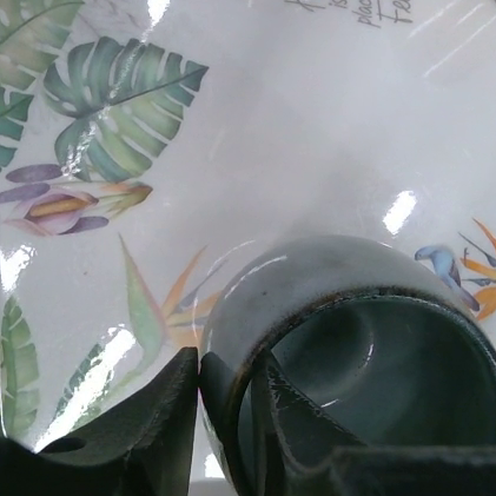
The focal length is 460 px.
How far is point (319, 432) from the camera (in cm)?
7.9
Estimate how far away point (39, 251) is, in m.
0.187
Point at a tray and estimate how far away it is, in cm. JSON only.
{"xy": [139, 140], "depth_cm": 18.9}
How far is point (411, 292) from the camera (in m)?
0.123
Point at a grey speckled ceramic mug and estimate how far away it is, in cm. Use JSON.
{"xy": [364, 329], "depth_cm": 18.7}
